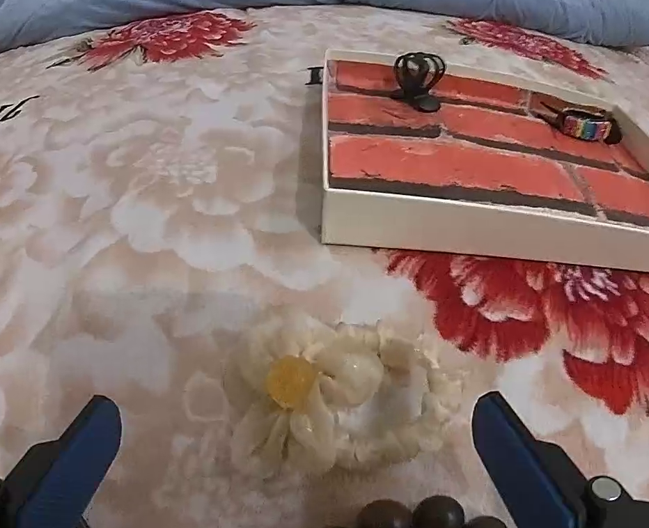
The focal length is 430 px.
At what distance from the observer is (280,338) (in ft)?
0.548

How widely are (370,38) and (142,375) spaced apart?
50.8cm

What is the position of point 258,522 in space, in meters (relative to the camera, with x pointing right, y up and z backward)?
(-0.022, -0.090, -0.130)

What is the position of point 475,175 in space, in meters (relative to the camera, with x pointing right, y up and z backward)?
(0.106, 0.062, -0.284)

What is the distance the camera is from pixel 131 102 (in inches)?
13.78

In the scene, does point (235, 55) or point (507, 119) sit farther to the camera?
point (235, 55)

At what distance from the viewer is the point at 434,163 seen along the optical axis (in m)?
0.291

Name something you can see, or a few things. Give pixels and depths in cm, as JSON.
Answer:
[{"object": "bedspread", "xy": [156, 226], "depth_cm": 22.7}, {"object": "shallow brick-print tray", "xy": [518, 243], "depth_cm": 22.1}, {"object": "cream flower scrunchie", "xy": [337, 407], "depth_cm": 14.2}, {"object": "bed", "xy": [128, 198], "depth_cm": 24.5}]

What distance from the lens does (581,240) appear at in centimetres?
21.8

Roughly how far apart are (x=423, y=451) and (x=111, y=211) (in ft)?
0.701

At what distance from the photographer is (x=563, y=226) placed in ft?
0.694

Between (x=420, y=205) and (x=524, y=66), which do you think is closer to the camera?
(x=420, y=205)

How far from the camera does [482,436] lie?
10.5 cm

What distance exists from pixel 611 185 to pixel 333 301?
27.7cm

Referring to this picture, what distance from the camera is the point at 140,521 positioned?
124 mm

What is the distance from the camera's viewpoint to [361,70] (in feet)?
1.248

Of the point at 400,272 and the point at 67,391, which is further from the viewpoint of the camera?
the point at 400,272

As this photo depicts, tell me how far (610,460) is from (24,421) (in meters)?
0.257
